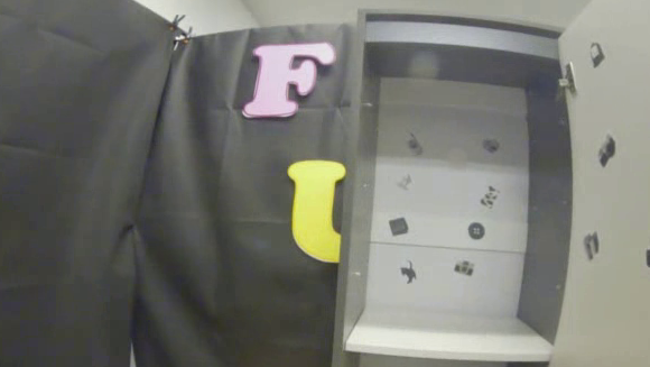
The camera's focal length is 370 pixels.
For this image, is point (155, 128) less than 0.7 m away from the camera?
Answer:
no
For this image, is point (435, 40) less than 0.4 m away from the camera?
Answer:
no
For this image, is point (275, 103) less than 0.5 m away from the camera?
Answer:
no
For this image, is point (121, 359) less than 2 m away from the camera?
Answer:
yes
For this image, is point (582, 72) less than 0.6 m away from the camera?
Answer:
yes
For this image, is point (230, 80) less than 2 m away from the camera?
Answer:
yes
